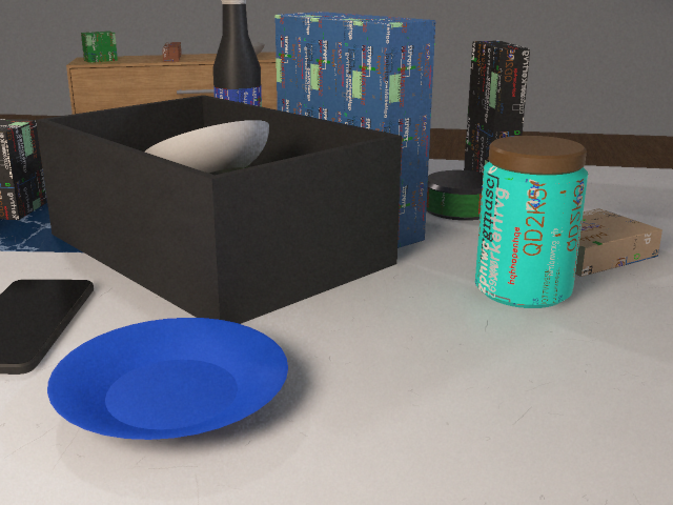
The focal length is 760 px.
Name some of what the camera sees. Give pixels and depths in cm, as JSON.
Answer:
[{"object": "can", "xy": [454, 195], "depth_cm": 80.9}, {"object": "jar", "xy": [530, 220], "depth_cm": 58.5}, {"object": "phone", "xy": [16, 328], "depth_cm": 55.7}]

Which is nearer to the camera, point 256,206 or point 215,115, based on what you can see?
point 256,206

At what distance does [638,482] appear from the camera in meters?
0.416

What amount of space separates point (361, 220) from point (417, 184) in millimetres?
106

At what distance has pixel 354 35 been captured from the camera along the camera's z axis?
27.05 inches

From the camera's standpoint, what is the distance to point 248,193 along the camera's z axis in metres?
0.556

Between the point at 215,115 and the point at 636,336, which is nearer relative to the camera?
the point at 636,336

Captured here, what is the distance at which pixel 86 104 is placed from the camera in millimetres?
2316

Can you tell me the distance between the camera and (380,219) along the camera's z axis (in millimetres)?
669

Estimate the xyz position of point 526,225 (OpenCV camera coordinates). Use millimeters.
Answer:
(145, -21, 587)

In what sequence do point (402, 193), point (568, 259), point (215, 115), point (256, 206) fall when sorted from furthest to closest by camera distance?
point (215, 115)
point (402, 193)
point (568, 259)
point (256, 206)

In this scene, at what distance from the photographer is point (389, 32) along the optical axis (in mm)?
656

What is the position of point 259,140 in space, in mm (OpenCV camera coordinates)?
(-68, -98, 660)

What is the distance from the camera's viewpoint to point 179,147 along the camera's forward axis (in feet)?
2.059

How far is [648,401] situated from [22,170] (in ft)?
2.164

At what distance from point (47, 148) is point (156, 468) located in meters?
0.422

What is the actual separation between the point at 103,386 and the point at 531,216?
0.336 meters

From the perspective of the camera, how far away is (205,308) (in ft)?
1.906
